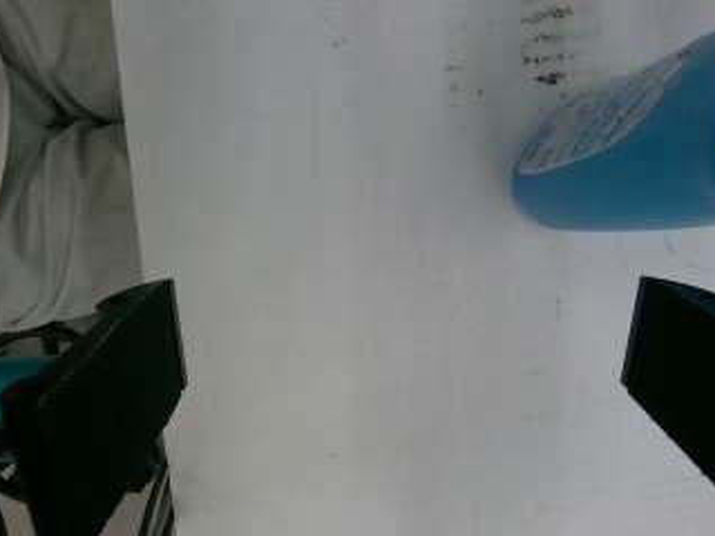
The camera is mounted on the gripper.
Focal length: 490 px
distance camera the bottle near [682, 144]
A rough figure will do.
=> About 133 mm.
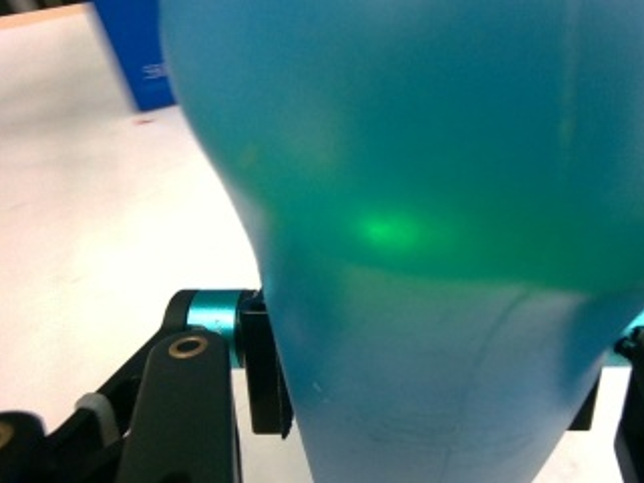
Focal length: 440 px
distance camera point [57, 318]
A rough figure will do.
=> About 236 mm.
